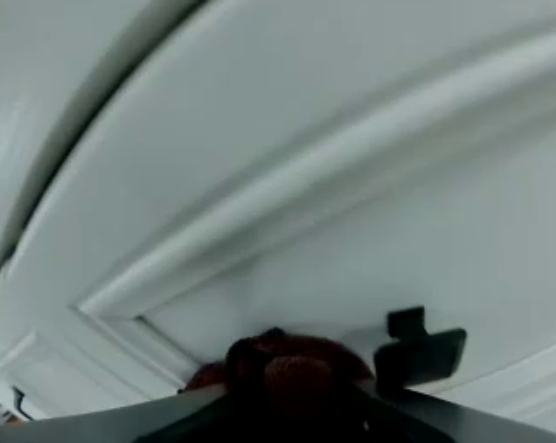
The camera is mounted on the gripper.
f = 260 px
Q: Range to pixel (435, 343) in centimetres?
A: 7.8 cm
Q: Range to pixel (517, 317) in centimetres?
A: 7.0 cm
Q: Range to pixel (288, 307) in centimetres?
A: 7.9 cm
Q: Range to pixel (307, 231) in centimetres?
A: 6.3 cm
